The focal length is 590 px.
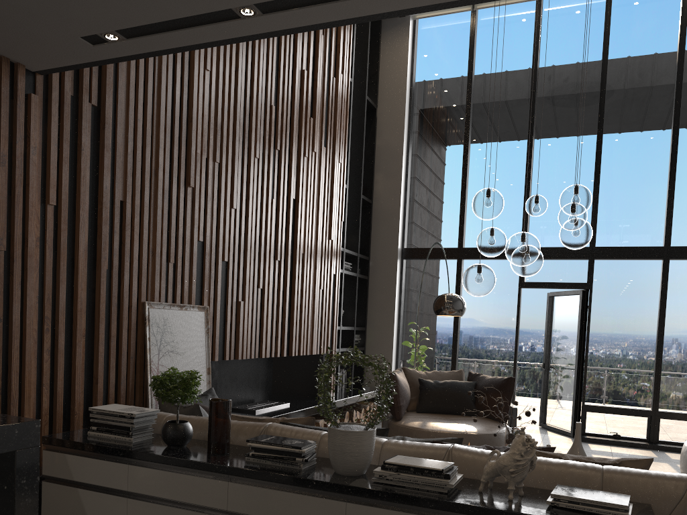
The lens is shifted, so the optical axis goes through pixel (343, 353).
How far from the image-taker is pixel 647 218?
7.43m

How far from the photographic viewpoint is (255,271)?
5.38 metres

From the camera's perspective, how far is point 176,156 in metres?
4.27

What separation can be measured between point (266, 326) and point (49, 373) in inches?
97.5

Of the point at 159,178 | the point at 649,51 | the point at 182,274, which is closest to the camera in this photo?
the point at 159,178

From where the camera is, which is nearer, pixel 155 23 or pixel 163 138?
pixel 155 23

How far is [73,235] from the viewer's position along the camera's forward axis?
138 inches

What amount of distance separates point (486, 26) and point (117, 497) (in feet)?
26.3

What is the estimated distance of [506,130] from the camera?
8.07 m

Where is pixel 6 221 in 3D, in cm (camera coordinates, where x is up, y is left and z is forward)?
(69, 176, 307)

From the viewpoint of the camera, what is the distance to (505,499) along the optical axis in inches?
91.3

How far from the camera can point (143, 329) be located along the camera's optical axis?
4057 mm

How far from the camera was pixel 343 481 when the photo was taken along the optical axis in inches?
97.3

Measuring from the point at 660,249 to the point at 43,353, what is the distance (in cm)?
701

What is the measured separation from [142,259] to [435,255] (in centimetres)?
519

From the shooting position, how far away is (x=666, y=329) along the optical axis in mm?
7382

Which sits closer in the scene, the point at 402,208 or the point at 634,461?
the point at 634,461

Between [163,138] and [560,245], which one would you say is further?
[560,245]

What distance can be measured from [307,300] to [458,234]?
2.94 metres

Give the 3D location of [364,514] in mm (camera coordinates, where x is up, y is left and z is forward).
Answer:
(-659, -86, 2393)

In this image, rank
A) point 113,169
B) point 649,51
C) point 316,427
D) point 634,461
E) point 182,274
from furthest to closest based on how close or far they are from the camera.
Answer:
1. point 649,51
2. point 182,274
3. point 113,169
4. point 316,427
5. point 634,461

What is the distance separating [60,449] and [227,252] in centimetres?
236

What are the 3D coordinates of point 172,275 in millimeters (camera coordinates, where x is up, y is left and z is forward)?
(576, 1264, 4346)
